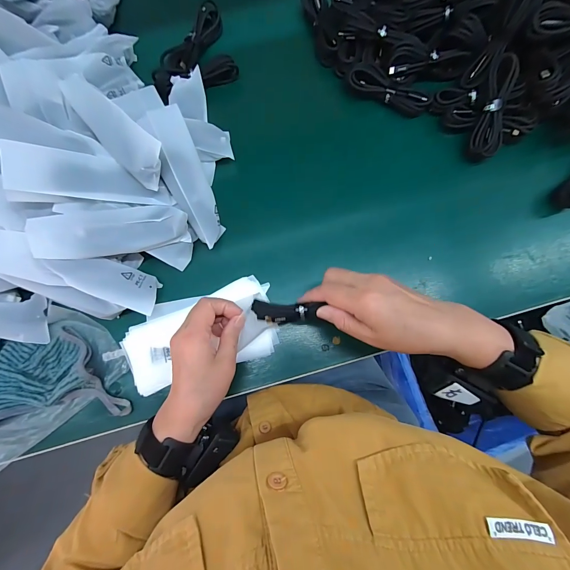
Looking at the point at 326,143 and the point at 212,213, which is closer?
the point at 212,213

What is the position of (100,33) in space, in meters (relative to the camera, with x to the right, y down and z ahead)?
(-0.242, -0.329, 0.398)

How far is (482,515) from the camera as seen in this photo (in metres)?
0.169

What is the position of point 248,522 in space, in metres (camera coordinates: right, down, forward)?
(-0.022, 0.145, 0.180)

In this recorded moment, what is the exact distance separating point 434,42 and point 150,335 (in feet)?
1.729

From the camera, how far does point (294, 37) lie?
0.450 metres

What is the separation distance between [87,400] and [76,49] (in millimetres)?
424

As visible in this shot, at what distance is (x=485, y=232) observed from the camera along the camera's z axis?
39.9 cm

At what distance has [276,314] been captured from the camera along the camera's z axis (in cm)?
31.9

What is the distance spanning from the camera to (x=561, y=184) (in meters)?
0.404

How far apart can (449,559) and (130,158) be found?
42.0 centimetres

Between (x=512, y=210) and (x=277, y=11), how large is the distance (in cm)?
44.3

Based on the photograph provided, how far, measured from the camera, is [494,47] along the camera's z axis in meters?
0.388

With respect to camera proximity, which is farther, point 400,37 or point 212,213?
point 400,37

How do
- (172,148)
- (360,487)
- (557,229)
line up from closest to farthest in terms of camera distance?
1. (360,487)
2. (172,148)
3. (557,229)

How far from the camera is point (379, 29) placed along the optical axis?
399 mm

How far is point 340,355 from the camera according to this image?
368 millimetres

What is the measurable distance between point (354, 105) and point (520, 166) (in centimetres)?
24.0

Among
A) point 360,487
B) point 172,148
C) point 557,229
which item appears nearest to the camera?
point 360,487

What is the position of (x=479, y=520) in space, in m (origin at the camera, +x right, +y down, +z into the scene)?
(0.108, 0.131, 0.168)

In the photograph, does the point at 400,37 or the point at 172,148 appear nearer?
the point at 172,148

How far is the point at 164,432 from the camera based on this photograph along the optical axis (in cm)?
27.6

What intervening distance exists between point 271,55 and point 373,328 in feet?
1.360
